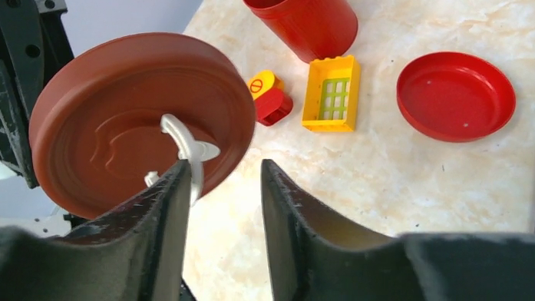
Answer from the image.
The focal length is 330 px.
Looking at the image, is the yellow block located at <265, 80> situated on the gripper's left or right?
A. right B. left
A
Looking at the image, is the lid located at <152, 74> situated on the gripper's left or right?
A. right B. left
B
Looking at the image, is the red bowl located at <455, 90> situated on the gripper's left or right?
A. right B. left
A
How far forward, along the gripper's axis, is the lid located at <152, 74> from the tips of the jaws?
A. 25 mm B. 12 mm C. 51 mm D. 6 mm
A
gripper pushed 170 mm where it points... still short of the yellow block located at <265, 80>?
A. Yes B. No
A
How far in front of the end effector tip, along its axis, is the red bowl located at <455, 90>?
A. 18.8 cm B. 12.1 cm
A
